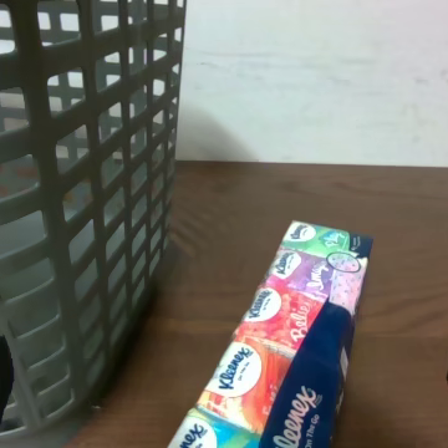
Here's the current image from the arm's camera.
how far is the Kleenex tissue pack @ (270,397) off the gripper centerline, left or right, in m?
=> 0.020 m to the right
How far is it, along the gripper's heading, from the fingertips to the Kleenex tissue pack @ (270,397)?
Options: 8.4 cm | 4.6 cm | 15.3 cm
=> 8.4 cm
